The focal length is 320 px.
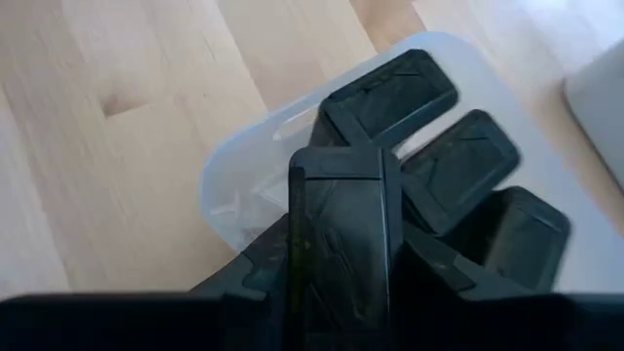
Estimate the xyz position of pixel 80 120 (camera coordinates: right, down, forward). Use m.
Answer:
(-0.145, -0.035, 0.197)

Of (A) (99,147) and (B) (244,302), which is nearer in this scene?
(B) (244,302)

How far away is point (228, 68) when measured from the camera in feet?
0.712

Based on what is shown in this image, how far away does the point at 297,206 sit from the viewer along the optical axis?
0.266 feet

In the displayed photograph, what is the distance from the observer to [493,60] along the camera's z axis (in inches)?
9.73

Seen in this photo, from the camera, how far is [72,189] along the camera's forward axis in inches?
7.41

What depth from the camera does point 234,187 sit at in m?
0.164

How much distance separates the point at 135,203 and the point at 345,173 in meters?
0.160

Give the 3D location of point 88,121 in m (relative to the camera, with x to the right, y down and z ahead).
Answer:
(-0.140, -0.035, 0.198)

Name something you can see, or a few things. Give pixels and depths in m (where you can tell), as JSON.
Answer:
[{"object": "dark grey blocky spice container", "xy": [341, 243], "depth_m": 0.077}, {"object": "clear plastic tray", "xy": [244, 167]}]

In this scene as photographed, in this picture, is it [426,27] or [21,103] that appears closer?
[21,103]

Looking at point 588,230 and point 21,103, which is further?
point 588,230

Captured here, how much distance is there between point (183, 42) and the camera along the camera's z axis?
0.711 feet

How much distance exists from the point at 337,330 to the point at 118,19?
244mm

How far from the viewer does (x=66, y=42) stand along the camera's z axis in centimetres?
20.6

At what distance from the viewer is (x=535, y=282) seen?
0.359ft

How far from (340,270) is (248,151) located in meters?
0.109

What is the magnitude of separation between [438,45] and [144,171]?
0.229 m
